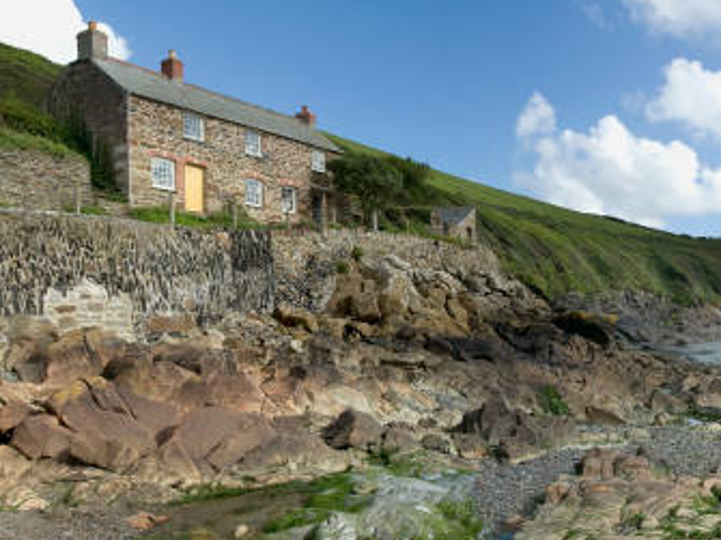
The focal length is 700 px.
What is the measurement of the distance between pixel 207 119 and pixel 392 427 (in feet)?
82.3

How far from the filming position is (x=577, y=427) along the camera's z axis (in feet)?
83.6

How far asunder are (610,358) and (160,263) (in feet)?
80.3

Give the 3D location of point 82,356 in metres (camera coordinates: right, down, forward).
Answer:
(-8.29, 2.69, 22.34)

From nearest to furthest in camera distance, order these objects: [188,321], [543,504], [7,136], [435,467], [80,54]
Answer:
[543,504], [435,467], [188,321], [7,136], [80,54]

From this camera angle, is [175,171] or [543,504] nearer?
[543,504]

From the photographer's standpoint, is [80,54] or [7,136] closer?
[7,136]

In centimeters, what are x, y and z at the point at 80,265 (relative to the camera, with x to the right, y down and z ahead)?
(-1019, -4, 2764)

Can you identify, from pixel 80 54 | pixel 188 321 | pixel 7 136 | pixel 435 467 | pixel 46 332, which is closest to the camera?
pixel 435 467

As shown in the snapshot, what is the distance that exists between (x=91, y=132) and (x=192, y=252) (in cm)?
1238

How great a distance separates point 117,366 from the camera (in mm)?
21535

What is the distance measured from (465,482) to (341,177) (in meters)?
33.8

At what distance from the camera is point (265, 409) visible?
21.9 m

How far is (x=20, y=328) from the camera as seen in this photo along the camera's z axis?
82.3 feet

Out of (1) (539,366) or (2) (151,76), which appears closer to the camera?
(1) (539,366)

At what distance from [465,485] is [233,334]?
15.0 m

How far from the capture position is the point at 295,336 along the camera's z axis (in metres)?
31.0

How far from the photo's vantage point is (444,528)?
44.5 ft

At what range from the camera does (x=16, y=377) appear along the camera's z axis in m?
21.9

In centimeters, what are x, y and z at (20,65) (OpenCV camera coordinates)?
(-3567, -2138, 8265)

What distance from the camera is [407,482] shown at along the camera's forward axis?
54.6 feet

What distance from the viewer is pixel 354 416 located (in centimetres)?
2122

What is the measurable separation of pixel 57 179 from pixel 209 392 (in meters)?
18.7
